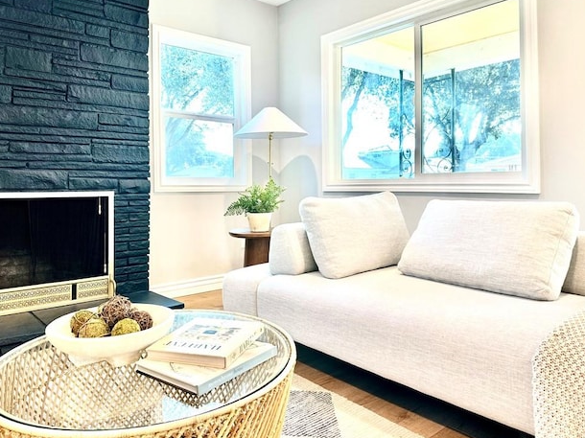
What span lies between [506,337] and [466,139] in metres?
1.85

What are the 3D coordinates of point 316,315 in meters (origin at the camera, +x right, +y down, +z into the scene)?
(0.11, 0.42, 1.87)

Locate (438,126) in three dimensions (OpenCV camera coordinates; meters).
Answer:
(1.01, -0.64, 3.01)

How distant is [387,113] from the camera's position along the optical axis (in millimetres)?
3363

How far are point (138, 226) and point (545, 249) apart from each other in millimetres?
2412

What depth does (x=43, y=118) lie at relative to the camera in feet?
8.33

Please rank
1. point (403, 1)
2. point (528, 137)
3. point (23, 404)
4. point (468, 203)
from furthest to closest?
point (403, 1) > point (528, 137) > point (468, 203) > point (23, 404)

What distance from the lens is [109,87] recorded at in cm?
280

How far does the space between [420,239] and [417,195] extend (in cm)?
105

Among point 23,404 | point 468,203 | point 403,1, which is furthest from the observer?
point 403,1

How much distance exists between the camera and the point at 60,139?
2609 mm

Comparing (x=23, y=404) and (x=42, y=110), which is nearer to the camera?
(x=23, y=404)

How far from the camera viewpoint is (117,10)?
2841 mm

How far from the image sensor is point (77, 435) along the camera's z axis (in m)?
0.72

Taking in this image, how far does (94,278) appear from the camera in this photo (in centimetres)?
276

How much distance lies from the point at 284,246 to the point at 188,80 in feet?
6.65

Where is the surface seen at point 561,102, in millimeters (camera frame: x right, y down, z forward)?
(1451, -631, 2359)

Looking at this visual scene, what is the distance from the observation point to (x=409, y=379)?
1.55 meters

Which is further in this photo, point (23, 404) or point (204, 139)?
point (204, 139)

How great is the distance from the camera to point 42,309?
8.36 feet

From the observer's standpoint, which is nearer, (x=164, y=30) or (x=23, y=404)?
(x=23, y=404)

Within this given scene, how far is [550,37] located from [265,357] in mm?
2395

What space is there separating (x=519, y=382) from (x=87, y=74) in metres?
2.77
